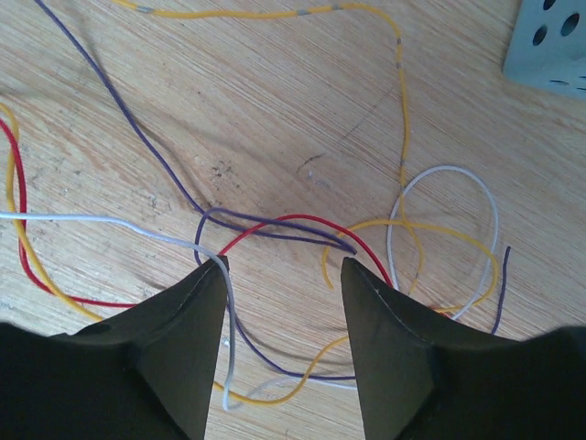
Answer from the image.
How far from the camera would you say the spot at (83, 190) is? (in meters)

0.163 meters

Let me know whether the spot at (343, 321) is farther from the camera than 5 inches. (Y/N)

Y

